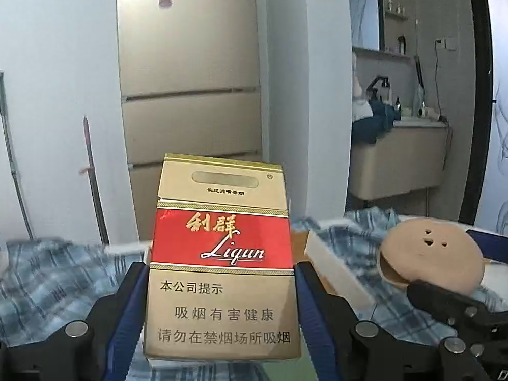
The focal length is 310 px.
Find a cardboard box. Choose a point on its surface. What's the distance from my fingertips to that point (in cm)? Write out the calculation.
Where the fingertips would meet: pixel (220, 268), depth ≈ 13.1 cm
Cardboard box: pixel (222, 280), depth ≈ 11.0 cm
Ahead = object depth - fingertip depth = 11.0 - 13.1 = -2.1 cm
Right of the fingertips ≈ 0.1 cm
Down from the fingertips ≈ -0.1 cm
Distance = √(ahead² + right² + down²) = √((-2.1)² + 0.1² + (-0.1)²) = 2.1 cm
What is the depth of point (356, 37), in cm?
183.1
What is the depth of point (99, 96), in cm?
146.9
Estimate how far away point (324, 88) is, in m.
1.294
